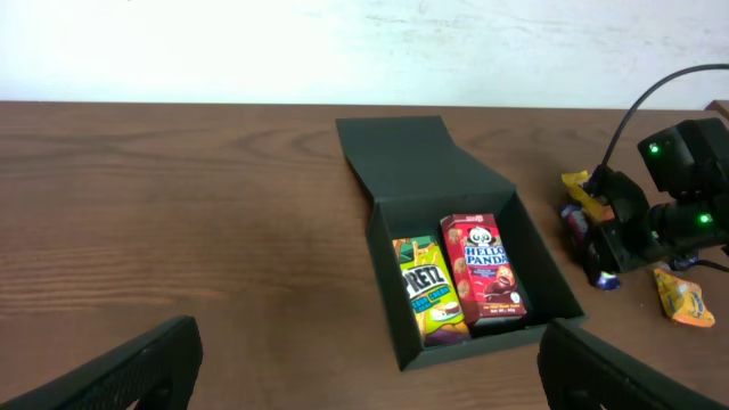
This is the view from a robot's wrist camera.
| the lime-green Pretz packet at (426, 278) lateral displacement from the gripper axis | right by 72mm |
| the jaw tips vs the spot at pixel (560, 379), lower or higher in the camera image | higher |
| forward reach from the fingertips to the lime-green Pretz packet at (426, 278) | 293mm |
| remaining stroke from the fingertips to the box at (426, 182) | 389mm |
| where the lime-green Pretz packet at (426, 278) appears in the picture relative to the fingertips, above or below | above |
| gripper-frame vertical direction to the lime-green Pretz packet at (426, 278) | down |
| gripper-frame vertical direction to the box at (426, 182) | down |
